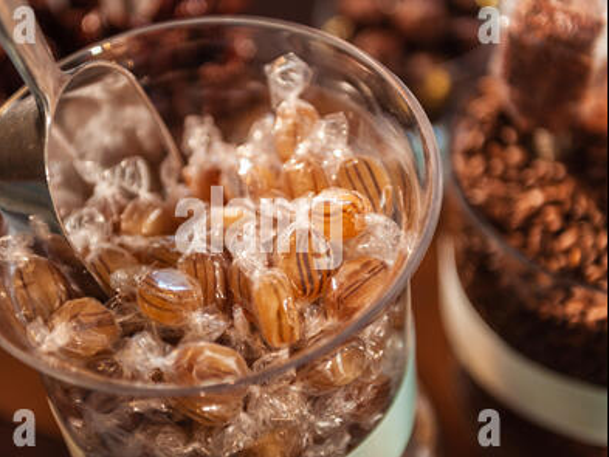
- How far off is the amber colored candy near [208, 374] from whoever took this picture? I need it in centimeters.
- approximately 32.4 centimeters
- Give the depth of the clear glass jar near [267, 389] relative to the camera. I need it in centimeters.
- approximately 33.3 centimeters
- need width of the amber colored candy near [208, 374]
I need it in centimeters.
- approximately 2.1 centimeters
